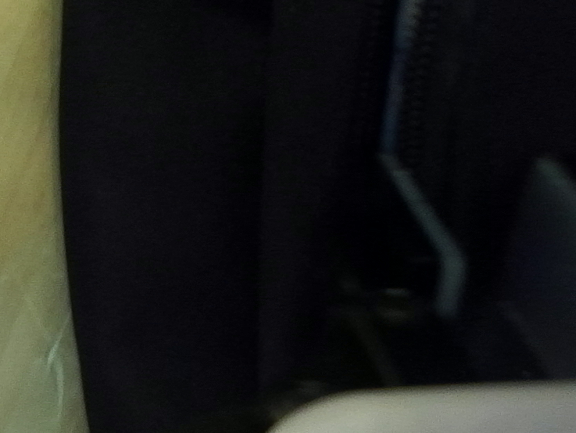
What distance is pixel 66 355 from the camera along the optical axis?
21.3cm

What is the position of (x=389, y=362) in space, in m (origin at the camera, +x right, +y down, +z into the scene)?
(0.012, 0.019, 0.109)

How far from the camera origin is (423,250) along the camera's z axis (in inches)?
5.04

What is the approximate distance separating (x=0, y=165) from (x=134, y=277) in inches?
1.62

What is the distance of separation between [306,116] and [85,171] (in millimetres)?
66

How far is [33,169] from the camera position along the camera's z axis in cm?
19.4

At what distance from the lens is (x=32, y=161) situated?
19.3 cm

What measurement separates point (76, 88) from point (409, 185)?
0.278ft

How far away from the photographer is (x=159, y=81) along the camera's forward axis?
18.2cm

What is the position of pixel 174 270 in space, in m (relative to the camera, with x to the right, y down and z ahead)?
(-0.026, 0.012, 0.188)

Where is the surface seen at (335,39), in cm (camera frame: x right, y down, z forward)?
(0.7, -2.9, 13.9)

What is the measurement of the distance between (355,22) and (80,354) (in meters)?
0.116

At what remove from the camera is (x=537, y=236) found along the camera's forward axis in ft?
0.528

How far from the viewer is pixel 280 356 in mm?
152

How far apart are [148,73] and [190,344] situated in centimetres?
6.3

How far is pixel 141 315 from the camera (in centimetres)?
19.1

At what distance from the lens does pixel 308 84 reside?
0.467 feet

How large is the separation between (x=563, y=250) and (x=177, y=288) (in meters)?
0.081
